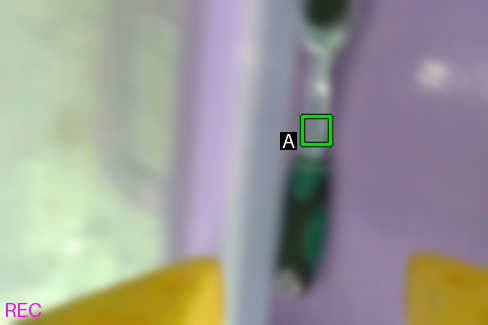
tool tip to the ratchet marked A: 129 mm
